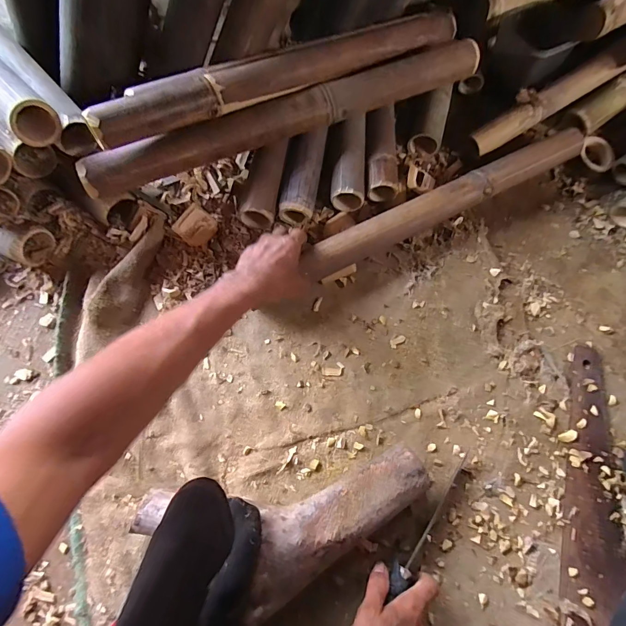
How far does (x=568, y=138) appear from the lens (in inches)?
25.25

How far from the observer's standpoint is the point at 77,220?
604 mm

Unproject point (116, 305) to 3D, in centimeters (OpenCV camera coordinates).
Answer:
(-30.1, -1.1, 56.2)

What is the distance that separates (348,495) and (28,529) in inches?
14.10

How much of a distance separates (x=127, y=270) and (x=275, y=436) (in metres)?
0.339

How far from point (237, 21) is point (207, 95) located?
0.568 feet

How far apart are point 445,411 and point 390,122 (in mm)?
501

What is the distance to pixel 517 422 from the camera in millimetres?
553

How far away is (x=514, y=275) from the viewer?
62.5 cm

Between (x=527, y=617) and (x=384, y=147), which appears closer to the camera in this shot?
(x=527, y=617)

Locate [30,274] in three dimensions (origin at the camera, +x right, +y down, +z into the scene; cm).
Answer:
(-45.7, -6.2, 59.3)

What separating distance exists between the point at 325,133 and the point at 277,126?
0.315ft

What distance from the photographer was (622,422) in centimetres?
56.7

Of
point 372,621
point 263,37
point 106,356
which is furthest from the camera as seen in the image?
point 263,37

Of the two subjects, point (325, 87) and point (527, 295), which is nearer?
point (325, 87)

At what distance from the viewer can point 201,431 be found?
53.2 centimetres

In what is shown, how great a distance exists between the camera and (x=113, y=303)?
560 millimetres

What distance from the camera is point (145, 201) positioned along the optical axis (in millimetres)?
585

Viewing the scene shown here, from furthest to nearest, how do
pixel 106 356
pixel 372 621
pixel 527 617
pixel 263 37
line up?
pixel 263 37 → pixel 527 617 → pixel 372 621 → pixel 106 356

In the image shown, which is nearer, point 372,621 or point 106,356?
point 106,356

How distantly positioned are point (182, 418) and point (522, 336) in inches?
21.54

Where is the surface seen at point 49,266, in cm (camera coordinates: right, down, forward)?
(-42.7, -7.5, 59.4)

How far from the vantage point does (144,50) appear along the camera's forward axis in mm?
687
